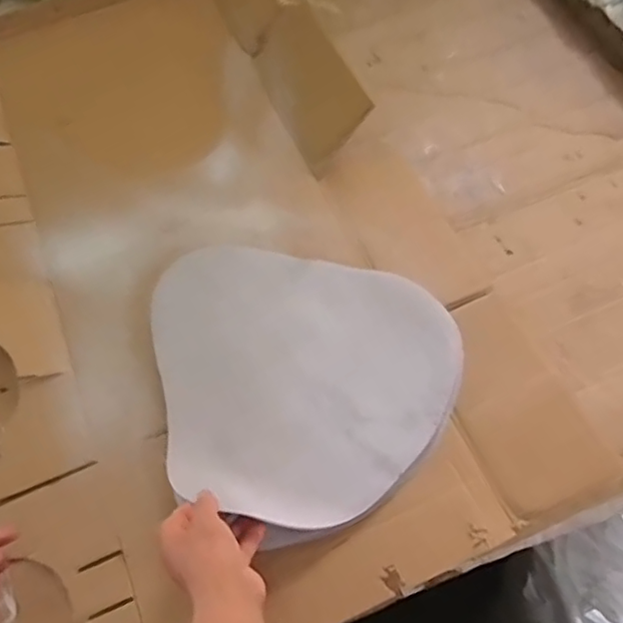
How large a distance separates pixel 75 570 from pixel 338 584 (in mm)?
259

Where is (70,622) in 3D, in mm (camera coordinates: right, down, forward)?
(-230, 297, 582)

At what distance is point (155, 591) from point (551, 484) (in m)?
0.398

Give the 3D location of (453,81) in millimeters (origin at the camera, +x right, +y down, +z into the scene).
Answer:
(201, -326, 864)

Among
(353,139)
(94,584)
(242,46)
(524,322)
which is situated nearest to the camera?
(94,584)

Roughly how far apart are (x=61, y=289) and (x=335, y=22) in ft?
1.822

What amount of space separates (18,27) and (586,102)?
33.26 inches

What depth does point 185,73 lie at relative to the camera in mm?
887

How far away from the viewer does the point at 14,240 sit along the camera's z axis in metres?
0.761

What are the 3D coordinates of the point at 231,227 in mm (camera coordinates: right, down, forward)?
(-100, -105, 763)

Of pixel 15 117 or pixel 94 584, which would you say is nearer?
pixel 94 584

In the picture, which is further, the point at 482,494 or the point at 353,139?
the point at 353,139

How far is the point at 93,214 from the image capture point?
2.598ft

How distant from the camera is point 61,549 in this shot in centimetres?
60.6

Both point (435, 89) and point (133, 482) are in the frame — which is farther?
point (435, 89)

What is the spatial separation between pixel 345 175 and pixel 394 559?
468mm

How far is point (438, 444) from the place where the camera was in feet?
2.031

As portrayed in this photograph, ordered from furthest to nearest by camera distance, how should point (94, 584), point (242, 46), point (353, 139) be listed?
point (242, 46) > point (353, 139) > point (94, 584)

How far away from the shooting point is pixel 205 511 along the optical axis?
519 millimetres

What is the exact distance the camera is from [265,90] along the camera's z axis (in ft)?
2.811

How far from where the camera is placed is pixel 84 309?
0.726 m

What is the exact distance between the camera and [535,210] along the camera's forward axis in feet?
2.492

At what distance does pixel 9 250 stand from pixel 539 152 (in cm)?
69.7
